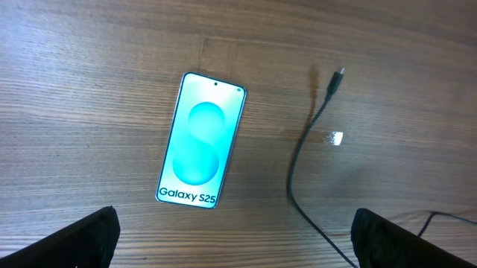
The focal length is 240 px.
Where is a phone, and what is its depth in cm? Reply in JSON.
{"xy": [211, 97], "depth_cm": 25.9}
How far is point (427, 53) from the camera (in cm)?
32.5
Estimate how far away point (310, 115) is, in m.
0.299
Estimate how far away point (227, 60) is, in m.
0.264
